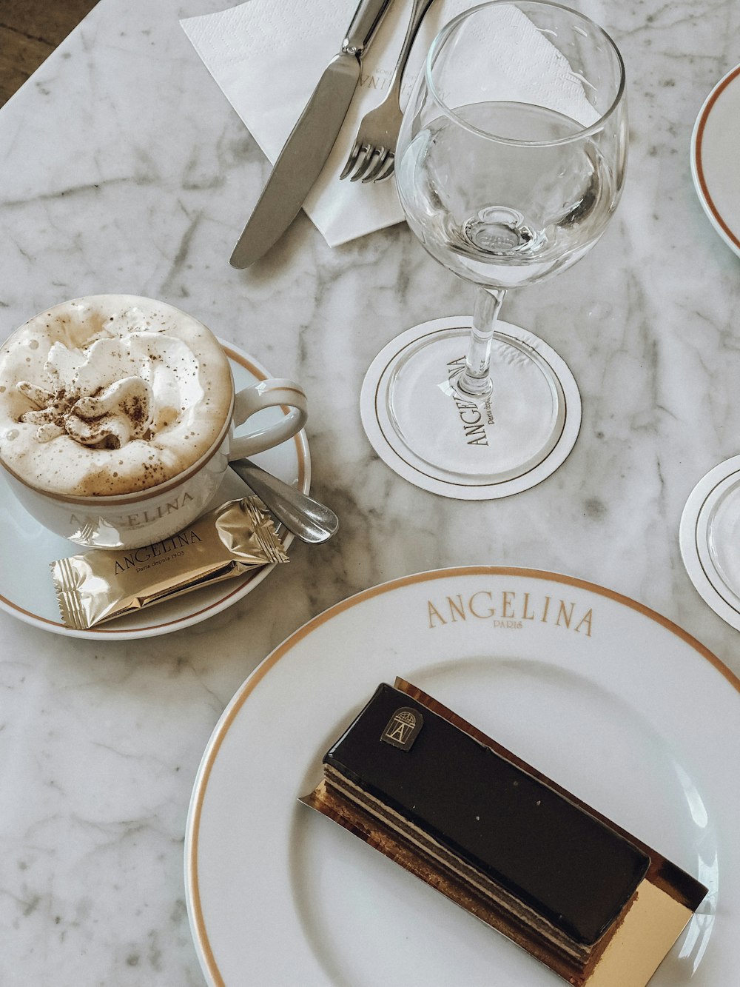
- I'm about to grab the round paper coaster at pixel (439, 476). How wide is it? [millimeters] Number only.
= 94
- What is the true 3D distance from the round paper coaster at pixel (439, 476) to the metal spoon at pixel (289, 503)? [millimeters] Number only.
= 67
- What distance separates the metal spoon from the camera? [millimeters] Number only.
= 545
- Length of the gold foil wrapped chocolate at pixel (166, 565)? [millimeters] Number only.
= 88
